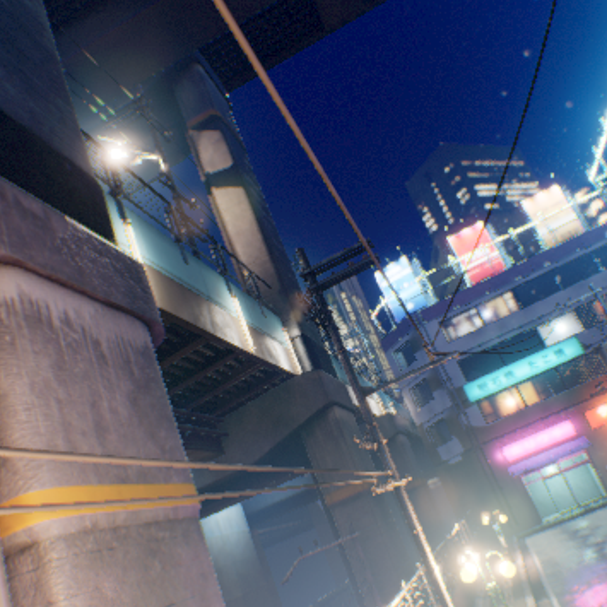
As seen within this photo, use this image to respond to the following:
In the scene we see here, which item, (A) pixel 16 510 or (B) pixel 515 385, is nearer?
(A) pixel 16 510

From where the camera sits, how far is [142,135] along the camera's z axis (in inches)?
1064

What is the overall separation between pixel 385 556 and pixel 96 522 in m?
13.5

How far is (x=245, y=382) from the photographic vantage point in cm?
1908

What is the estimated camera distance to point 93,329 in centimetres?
783

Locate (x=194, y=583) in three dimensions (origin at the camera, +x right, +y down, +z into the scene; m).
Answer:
(-1.45, 3.76, 7.05)

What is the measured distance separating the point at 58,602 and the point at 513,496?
3241cm

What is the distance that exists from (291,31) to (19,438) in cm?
2654

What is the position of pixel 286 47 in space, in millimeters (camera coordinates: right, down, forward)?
(-713, -12449, 28682)

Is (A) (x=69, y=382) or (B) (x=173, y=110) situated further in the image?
(B) (x=173, y=110)

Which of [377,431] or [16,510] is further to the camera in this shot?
[377,431]

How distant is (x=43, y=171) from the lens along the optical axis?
8.74m

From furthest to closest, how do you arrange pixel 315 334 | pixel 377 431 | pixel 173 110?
pixel 173 110 → pixel 315 334 → pixel 377 431

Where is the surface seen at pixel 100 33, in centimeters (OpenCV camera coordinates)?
(-785, -1037, 2333)

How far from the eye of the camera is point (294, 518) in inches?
2607

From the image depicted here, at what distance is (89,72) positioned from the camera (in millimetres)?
24271

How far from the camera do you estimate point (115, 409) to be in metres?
7.35

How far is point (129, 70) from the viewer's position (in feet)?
81.4

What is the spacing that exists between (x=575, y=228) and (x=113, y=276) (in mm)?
36581

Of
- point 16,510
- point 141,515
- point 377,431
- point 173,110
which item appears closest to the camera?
point 16,510

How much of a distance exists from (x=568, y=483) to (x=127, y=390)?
115 feet

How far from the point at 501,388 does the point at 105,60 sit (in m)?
27.9

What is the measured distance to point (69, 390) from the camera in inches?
264
